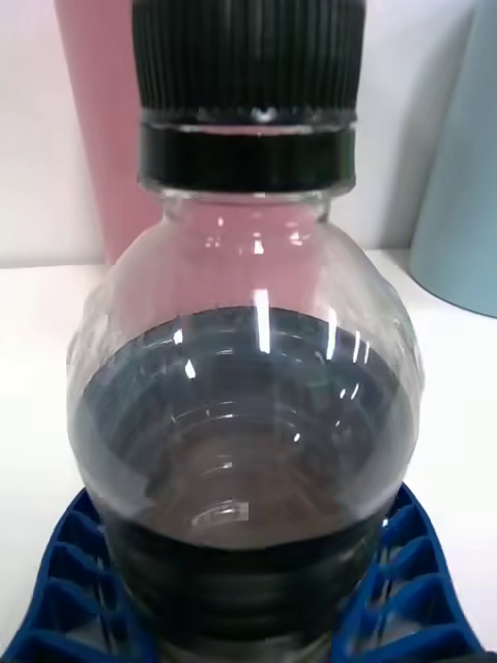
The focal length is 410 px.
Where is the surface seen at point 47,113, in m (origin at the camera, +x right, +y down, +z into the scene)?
(-0.156, -0.171, 0.314)

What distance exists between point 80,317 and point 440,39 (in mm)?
365

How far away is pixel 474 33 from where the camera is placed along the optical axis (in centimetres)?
28.2

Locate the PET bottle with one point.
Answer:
(249, 413)

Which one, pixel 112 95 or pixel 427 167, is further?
pixel 427 167

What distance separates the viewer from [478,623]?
0.502ft

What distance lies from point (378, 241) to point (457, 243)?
0.110 m

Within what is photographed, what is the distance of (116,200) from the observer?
0.698ft

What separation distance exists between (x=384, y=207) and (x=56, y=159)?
304 mm

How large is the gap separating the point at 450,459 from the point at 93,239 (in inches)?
13.31

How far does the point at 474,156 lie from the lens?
294mm

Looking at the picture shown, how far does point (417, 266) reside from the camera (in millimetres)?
371

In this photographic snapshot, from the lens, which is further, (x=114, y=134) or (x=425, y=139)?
(x=425, y=139)

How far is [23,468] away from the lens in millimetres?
206

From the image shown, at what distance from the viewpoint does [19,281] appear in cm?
35.9

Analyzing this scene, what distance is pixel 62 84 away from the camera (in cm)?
30.4

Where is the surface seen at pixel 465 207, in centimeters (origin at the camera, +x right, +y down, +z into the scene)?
(16.8, -9.7, 31.0)

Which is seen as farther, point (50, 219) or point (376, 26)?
point (50, 219)
